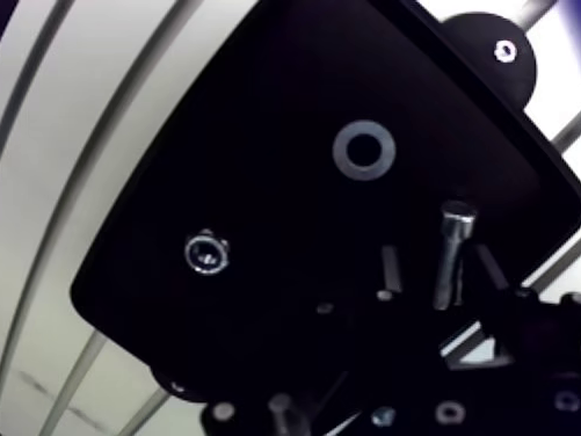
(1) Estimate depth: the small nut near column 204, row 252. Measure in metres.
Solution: 0.177
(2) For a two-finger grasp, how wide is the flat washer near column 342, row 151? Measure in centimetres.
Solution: 2.4
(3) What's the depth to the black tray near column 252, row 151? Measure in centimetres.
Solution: 16.4
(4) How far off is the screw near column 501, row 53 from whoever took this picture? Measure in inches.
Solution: 5.8
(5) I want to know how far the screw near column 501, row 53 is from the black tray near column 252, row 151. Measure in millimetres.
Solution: 99
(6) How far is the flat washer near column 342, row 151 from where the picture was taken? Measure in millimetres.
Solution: 165
